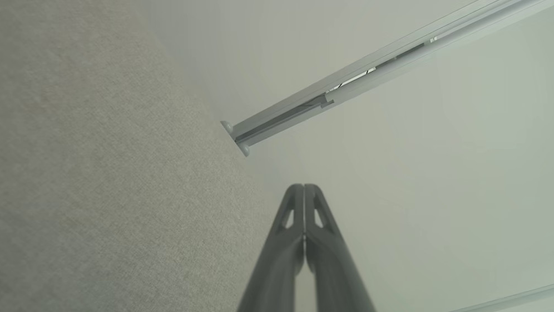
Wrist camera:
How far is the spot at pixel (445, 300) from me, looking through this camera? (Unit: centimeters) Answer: 94.1 cm
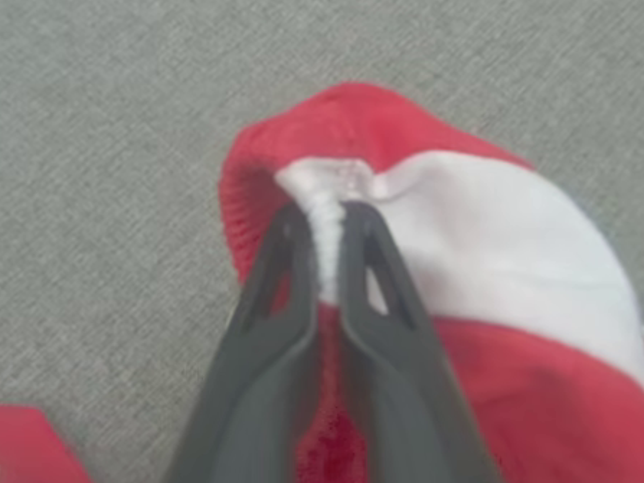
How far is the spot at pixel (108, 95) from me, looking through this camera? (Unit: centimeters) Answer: 20.4 cm
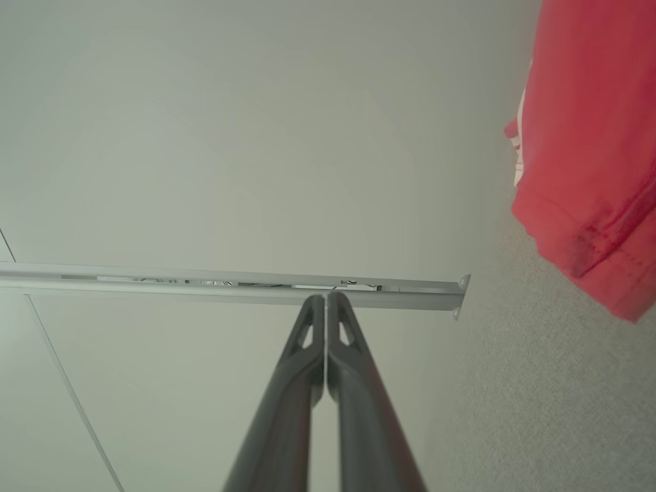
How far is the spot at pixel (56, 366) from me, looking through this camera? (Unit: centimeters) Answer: 90.4 cm
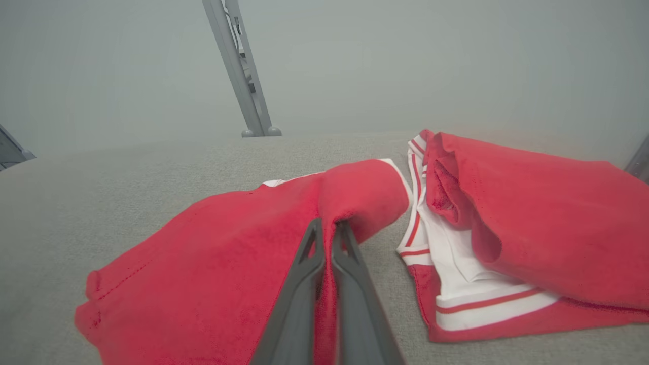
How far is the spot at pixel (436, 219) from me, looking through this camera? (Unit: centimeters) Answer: 20.3 cm
